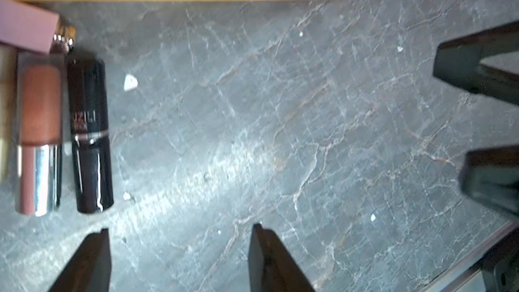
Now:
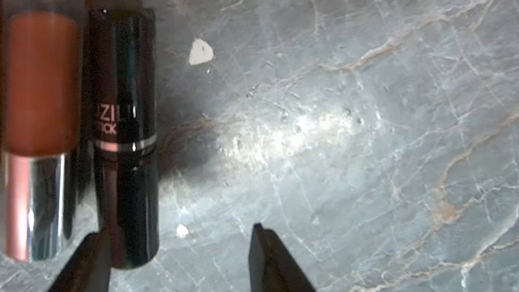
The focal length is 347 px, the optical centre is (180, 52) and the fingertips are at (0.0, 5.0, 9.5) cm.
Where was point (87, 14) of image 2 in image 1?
[66, 64]
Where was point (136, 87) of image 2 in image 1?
[96, 103]
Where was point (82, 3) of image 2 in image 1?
[63, 58]
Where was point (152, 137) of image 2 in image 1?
[106, 131]
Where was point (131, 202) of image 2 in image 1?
[96, 170]
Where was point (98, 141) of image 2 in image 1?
[75, 135]
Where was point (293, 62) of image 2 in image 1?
[183, 84]
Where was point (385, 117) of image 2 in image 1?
[236, 110]
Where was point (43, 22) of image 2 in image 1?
[44, 70]
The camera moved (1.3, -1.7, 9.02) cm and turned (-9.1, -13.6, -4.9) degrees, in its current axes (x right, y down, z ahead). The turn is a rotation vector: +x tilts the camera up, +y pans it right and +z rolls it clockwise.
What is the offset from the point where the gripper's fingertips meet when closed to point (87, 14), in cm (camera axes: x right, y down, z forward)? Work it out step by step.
Match in image 1: (66, 64)
Lens distortion: small
Without the rotation = (66, 64) rotated by (9.1, 13.6, 4.9) degrees = (153, 3)
Shift in x = 153 − 87 = 66 px
Pixels from centre = 153 − 180 = -27 px
Depth = (focal length × move right − pixels from centre × move ahead) ÷ shift = (347 × 1.3 − (-27) × 9.02) ÷ 66 = (451.1 − (-243.54)) ÷ 66 = 694.64 ÷ 66 = 10.5 cm
Right of the camera = (x − centre x) × depth ÷ focal length = (87 − 180) × 10.5 ÷ 347 = -2.8 cm
Down from the camera = (y − centre y) × depth ÷ focal length = (14 − 52) × 10.5 ÷ 347 = -1.1 cm
Offset = (right, down, depth) − fingertips = (-2.8, -1.1, 10.5) − (0.0, 5.0, 9.5) = (-2.8, -6.1, 1.0) cm
If I closed now, would that point be between the fingertips? no
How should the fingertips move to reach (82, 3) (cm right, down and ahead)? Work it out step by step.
Match in image 1: (63, 58)
Lens distortion: small
Without the rotation = (63, 58) rotated by (9.1, 13.6, 4.9) degrees = (151, -3)
Shift in x = 151 − 82 = 69 px
Pixels from centre = 151 − 180 = -29 px
Depth = (focal length × move right − pixels from centre × move ahead) ÷ shift = (347 × 1.3 − (-29) × 9.02) ÷ 69 = (451.1 − (-261.58)) ÷ 69 = 712.68 ÷ 69 = 10.3 cm
Right of the camera = (x − centre x) × depth ÷ focal length = (82 − 180) × 10.3 ÷ 347 = -2.9 cm
Down from the camera = (y − centre y) × depth ÷ focal length = (3 − 52) × 10.3 ÷ 347 = -1.5 cm
Offset = (right, down, depth) − fingertips = (-2.9, -1.5, 10.3) − (0.0, 5.0, 9.5) = (-2.9, -6.5, 0.8) cm
If I closed now, would that point be between the fingertips? no
